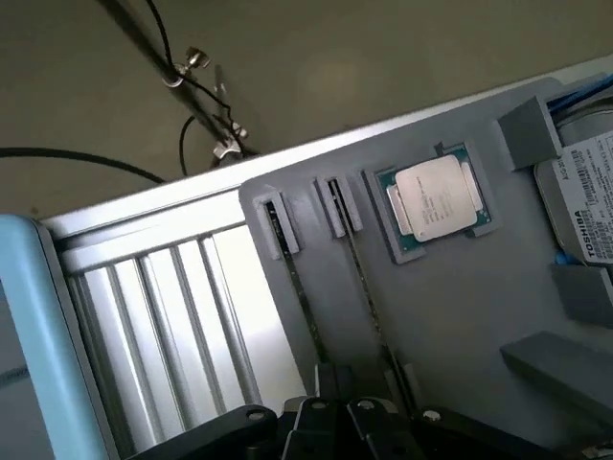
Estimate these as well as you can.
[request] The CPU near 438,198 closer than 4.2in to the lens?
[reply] no
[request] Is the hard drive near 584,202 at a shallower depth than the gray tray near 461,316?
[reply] yes
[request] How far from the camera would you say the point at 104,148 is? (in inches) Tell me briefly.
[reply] Seen from the camera, the point at 104,148 lies at a depth of 42.8in.
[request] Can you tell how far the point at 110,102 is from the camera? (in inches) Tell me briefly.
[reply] From where the picture was taken, the point at 110,102 is about 43.2in away.
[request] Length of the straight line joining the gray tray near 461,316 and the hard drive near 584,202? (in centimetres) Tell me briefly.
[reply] The gray tray near 461,316 and the hard drive near 584,202 sit about 8.8cm from each other.
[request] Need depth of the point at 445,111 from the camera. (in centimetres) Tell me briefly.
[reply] The range from the camera to the point at 445,111 is 22.5cm.
